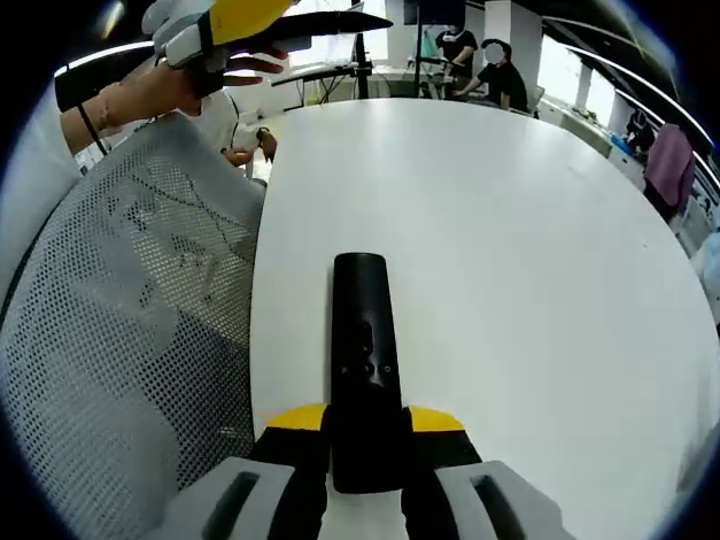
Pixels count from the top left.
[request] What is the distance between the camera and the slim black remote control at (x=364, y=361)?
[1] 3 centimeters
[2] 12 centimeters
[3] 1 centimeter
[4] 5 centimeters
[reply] 2
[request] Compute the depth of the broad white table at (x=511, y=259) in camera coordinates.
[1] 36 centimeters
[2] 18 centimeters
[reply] 2
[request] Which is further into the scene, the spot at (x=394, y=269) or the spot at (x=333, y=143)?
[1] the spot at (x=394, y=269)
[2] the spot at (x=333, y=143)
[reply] 2
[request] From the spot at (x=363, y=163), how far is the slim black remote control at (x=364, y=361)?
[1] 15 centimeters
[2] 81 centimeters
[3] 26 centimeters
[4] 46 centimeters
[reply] 3
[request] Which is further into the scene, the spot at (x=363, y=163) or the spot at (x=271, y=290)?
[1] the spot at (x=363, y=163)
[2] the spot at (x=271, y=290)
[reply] 1
